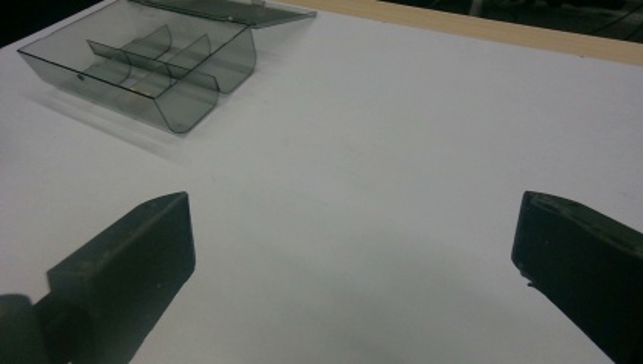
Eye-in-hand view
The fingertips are 9.4 cm off the tabletop.
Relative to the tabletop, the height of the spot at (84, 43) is 2.5 cm.
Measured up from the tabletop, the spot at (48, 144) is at 0.0 cm.
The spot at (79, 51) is 2.2 cm above the tabletop.
